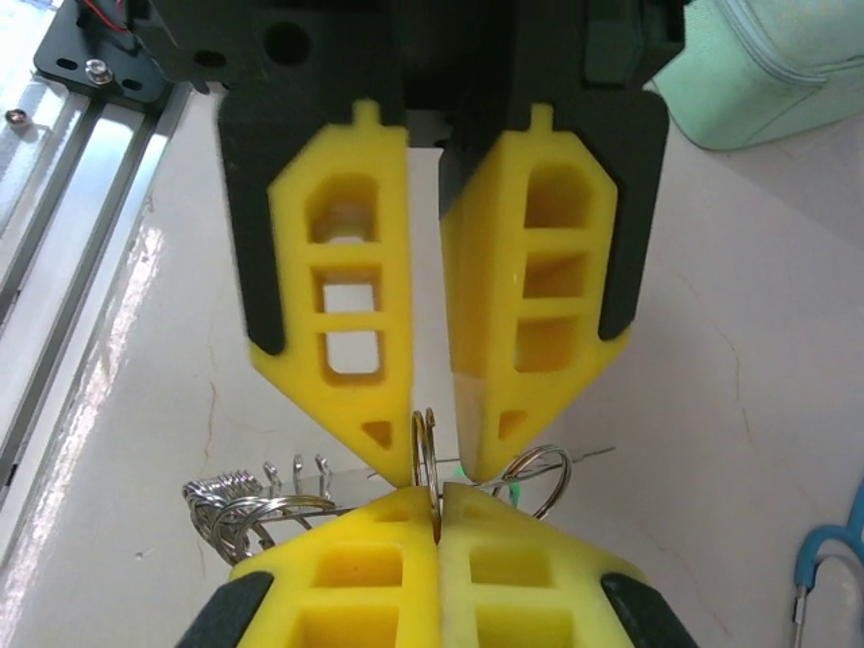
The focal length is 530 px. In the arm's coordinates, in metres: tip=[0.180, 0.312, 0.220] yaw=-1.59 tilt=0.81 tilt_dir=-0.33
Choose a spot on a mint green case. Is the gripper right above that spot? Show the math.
Mint green case: pixel (766, 70)
Going straight down, the gripper lands at: (317, 493)
Error right in the picture ≈ 0.276 m
Error up in the picture ≈ 0.279 m
Picture right, in the arm's axes = (cos(yaw), sin(yaw)) = (cos(-1.59), sin(-1.59)) = (-0.019, -1.000)
Picture up, in the arm's axes = (-sin(yaw), cos(yaw)) = (1.000, -0.019)
Move = error right × picture right + error up × picture up = 0.276 × (-0.019, -1.000) + 0.279 × (1.000, -0.019) = (0.274, -0.281) m
New position = tip + move = (0.180, 0.312) + (0.274, -0.281) = (0.454, 0.031) m
Distance to move = √(0.274² + (-0.281)²) = 0.392 m
Lined up (within 0.02 m)? 0.392 ≥ 0.02, so no
